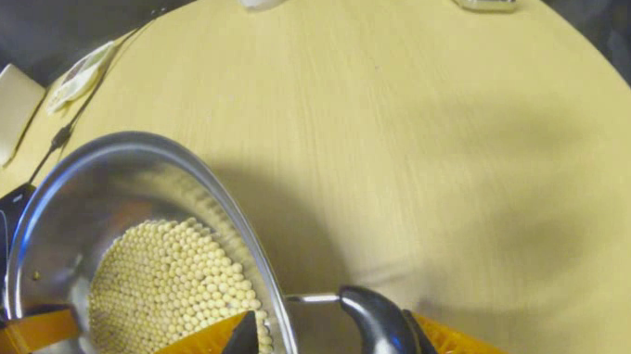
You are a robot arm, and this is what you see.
Operator: For this photo, is the spot at (159, 251) or the spot at (348, 54) closer to the camera?
Robot: The spot at (159, 251).
Operator: Relative to the camera, is the pot at (145, 275) farther off than the spot at (235, 65)? (yes/no)
If something is missing from the image, reply 'unknown'.
Robot: No.
